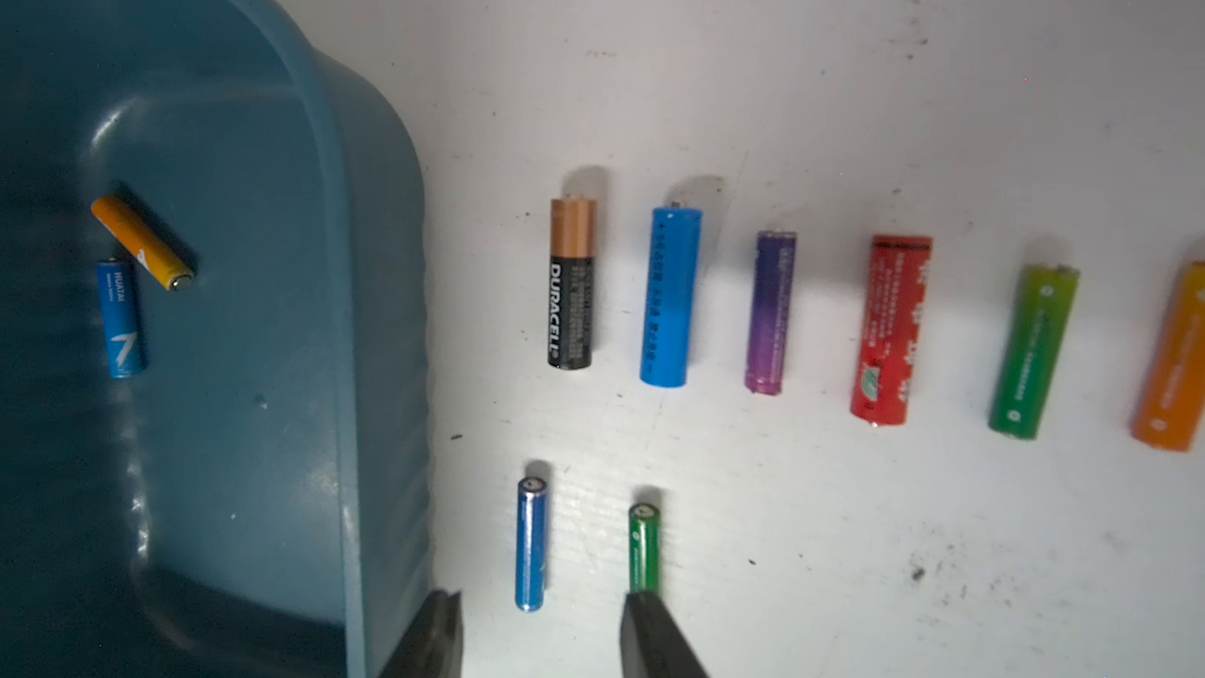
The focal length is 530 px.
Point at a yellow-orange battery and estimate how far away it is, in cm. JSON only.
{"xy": [125, 224], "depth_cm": 19.4}
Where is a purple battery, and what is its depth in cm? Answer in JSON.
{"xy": [776, 244], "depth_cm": 14.5}
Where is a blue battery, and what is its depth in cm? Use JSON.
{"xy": [677, 224], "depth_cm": 14.7}
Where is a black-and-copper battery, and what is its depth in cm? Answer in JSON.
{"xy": [571, 237], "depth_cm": 15.4}
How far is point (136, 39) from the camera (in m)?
0.158
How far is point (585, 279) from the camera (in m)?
0.157
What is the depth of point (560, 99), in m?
0.159
